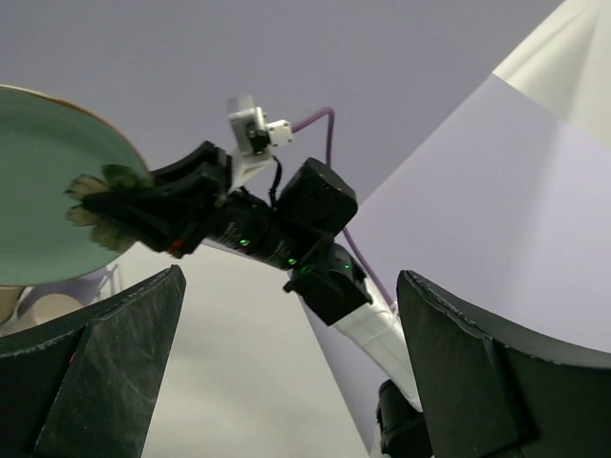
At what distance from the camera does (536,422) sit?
0.06 metres

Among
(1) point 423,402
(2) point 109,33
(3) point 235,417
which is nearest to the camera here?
(1) point 423,402

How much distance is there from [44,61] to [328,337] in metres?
0.96

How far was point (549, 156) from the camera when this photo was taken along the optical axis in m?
0.91

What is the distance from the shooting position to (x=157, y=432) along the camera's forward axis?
613 millimetres

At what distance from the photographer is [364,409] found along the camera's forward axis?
1.01m

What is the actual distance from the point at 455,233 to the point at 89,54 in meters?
0.91

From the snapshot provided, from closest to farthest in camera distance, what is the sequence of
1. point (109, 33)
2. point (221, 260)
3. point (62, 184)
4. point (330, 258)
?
point (62, 184), point (330, 258), point (109, 33), point (221, 260)

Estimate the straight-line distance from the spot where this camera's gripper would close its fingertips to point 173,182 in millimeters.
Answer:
222

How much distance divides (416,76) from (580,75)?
1.371 ft

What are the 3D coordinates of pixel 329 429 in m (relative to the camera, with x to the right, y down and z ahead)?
(0.062, 0.480, 0.897)

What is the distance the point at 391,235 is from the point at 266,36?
0.65 m

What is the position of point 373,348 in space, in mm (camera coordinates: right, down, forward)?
(82, 138, 437)

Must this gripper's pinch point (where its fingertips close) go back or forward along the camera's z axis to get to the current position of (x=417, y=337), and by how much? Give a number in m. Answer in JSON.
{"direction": "back", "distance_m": 0.027}

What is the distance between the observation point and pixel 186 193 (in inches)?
12.80

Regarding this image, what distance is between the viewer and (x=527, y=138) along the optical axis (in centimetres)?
95.1

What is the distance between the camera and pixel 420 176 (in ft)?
3.67

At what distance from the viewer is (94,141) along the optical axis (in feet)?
0.96

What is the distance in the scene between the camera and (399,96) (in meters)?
0.98

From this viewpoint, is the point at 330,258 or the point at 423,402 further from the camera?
the point at 330,258

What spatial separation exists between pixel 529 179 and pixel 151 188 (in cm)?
91.2

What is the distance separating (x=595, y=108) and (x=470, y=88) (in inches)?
11.95

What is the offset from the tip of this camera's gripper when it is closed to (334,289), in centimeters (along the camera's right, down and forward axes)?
(3.8, 4.3, 23.9)

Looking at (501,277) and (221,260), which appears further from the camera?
(221,260)

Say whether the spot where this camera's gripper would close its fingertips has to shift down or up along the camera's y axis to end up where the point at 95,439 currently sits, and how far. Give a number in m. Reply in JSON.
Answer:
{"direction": "down", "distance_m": 0.032}

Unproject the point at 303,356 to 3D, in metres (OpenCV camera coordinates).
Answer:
(-0.003, 0.346, 1.034)

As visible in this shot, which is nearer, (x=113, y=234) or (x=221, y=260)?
(x=113, y=234)
